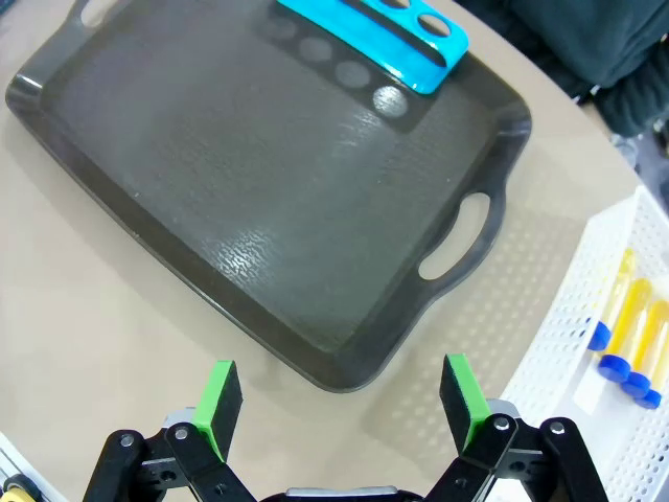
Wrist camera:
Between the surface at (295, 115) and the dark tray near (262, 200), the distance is 2.8 inches.
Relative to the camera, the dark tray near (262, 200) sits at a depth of 10.3 inches.
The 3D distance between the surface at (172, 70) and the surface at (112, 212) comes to 5.2 inches.
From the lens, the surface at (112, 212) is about 8.6 inches away.
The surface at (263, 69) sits 10.9 inches from the camera.
